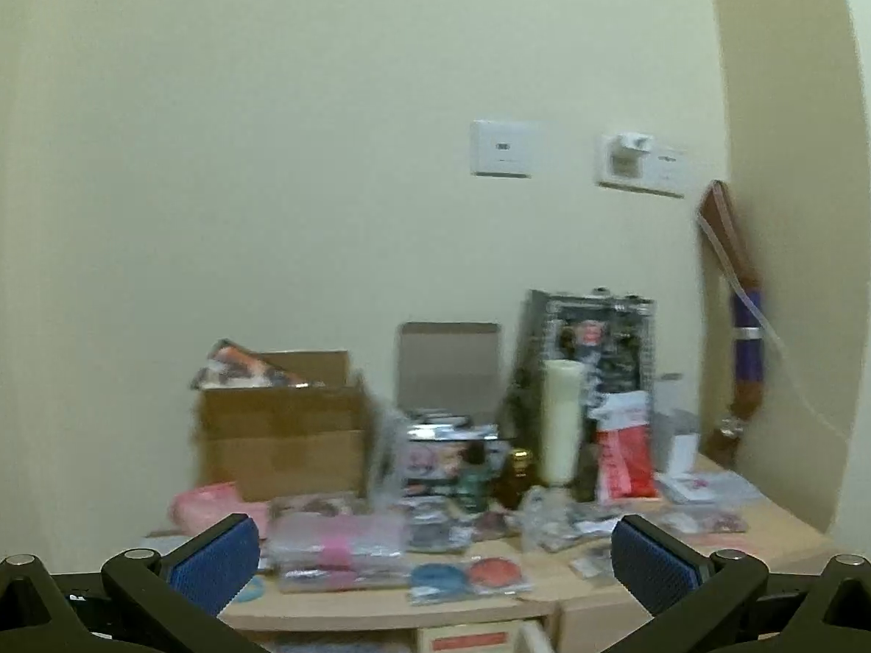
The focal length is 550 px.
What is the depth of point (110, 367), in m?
0.806
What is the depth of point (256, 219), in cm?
77.2
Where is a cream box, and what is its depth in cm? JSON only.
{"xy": [467, 641], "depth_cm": 51.2}
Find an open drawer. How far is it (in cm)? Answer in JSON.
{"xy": [537, 647], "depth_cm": 48.6}
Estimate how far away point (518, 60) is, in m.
0.734
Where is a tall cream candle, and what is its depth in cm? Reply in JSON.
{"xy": [560, 430], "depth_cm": 69.4}
